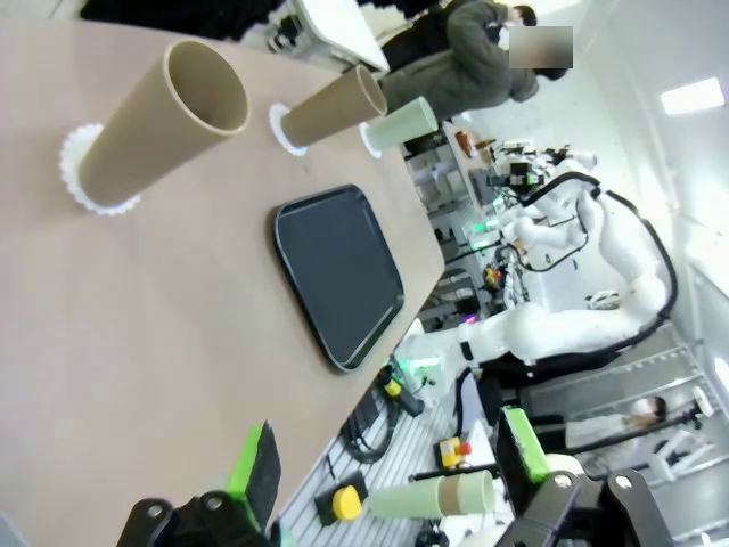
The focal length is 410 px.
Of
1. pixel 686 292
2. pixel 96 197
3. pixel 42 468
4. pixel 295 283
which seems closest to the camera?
pixel 42 468

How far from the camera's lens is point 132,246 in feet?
1.233

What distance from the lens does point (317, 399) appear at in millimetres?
566

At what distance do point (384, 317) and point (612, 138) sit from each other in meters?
4.723

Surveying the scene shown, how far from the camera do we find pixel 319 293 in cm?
57.5

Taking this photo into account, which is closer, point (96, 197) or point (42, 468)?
point (42, 468)

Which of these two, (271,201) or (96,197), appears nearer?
(96,197)

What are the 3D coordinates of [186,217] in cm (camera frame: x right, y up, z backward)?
(-20.4, 7.8, -46.1)

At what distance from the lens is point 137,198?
1.288 ft

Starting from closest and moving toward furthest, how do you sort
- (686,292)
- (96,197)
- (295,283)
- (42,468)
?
1. (42,468)
2. (96,197)
3. (295,283)
4. (686,292)

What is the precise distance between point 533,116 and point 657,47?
183.6 cm

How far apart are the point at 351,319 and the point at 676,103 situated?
3805 mm

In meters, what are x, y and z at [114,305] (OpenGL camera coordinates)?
(-0.224, -0.022, -0.337)

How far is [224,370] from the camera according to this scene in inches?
17.40

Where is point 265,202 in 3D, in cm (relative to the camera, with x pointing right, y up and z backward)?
(-13.5, 11.8, -59.4)

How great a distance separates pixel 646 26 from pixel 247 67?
13.138 ft

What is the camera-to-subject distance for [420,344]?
1102mm

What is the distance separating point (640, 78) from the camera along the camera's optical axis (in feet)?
9.993

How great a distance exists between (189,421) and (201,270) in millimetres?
174

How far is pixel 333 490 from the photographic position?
0.694 meters

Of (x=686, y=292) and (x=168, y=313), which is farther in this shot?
(x=686, y=292)

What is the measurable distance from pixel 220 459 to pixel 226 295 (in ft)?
0.642

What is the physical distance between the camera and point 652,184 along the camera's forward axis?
342.4 centimetres
